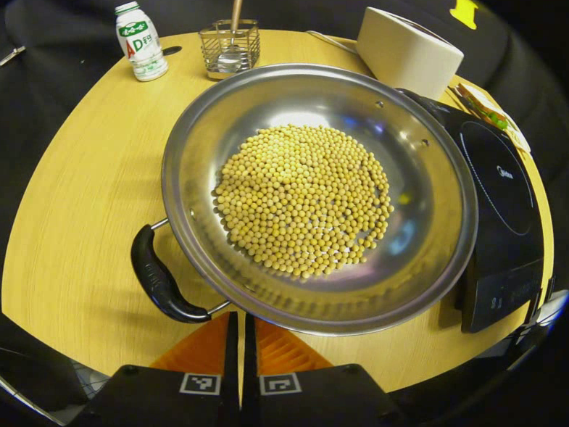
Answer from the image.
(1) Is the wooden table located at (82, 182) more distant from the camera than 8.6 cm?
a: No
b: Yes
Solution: b
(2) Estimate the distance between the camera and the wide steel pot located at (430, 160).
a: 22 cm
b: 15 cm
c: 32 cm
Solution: a
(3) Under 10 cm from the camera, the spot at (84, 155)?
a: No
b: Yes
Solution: a
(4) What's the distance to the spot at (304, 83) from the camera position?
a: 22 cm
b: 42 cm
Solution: a
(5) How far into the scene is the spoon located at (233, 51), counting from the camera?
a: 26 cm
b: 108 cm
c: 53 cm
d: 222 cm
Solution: a
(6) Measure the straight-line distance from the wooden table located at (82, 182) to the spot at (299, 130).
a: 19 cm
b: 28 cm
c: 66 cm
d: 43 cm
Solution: b
